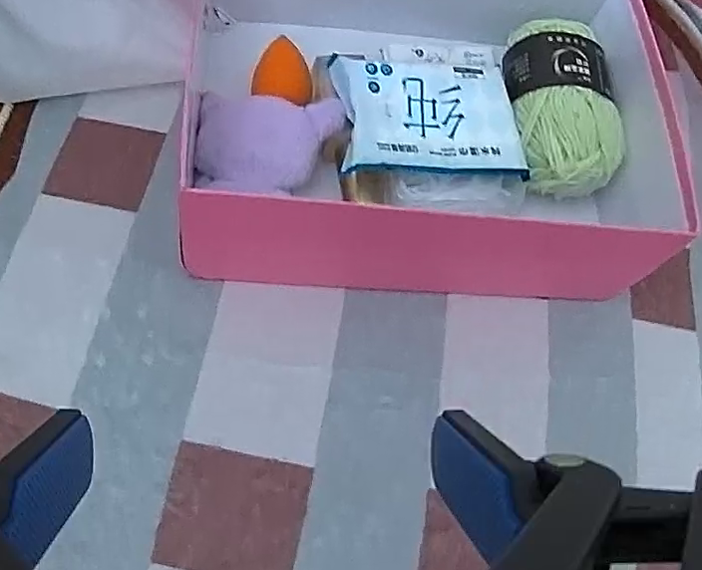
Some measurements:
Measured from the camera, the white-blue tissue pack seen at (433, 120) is 43.4 centimeters away.
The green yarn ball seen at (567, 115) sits 43.3 centimeters from the camera.
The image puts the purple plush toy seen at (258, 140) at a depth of 41.7 centimeters.
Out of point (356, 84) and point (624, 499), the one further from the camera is point (356, 84).
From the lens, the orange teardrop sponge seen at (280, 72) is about 44.2 centimeters away.
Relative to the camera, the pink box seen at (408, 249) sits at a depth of 38.9 centimeters.
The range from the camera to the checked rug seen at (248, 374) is 40.0 centimeters.
